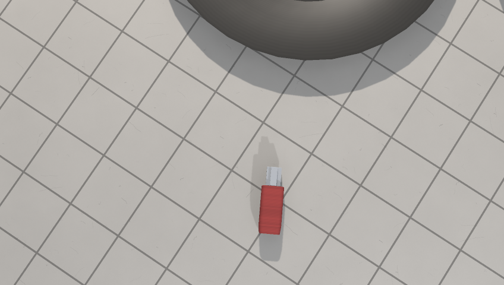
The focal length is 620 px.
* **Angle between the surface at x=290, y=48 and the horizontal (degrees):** 11 deg
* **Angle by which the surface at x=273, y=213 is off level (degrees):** 0 deg
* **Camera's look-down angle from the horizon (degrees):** 83 deg
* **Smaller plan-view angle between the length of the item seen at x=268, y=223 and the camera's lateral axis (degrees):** 85 deg
